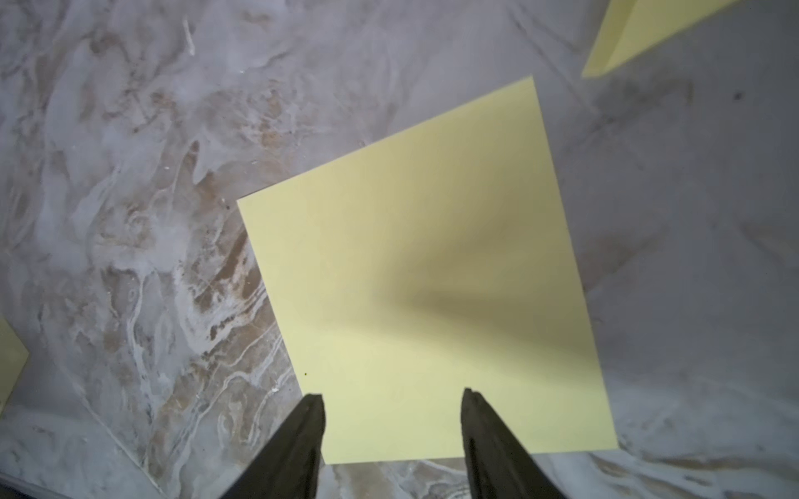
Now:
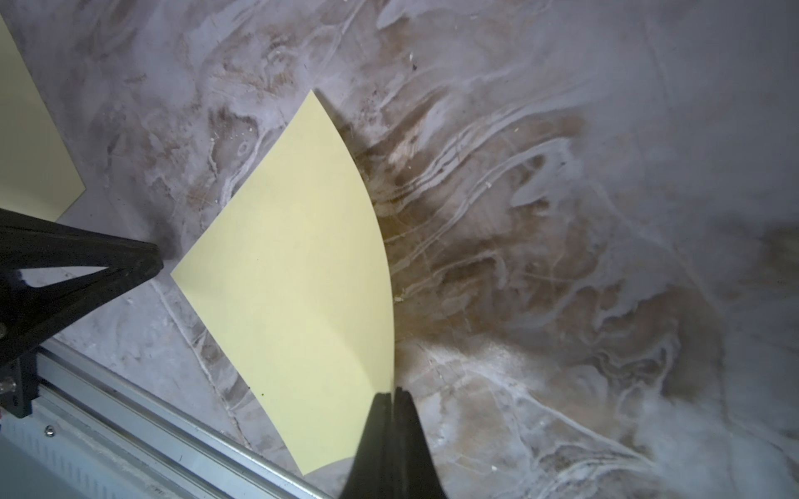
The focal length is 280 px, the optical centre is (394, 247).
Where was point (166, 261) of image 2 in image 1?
[103, 398]
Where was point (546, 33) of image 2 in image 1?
[304, 163]
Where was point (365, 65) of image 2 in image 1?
[195, 213]
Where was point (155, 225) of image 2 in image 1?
[87, 371]
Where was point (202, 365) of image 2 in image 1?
[152, 482]
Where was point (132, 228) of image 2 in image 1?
[71, 378]
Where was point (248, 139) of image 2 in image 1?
[133, 287]
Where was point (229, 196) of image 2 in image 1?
[132, 334]
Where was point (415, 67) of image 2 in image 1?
[228, 207]
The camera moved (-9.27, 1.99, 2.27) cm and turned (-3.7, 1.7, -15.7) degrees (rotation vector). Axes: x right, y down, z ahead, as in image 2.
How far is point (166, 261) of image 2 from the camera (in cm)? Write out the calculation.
In image 1: (103, 398)
Lens distortion: small, but non-square pixels can throw off triangulation
Depth by eye: about 18.2 cm
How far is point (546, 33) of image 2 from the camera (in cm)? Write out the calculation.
In image 1: (304, 163)
Lens distortion: small, but non-square pixels can throw off triangulation
Depth by eye: about 10.8 cm
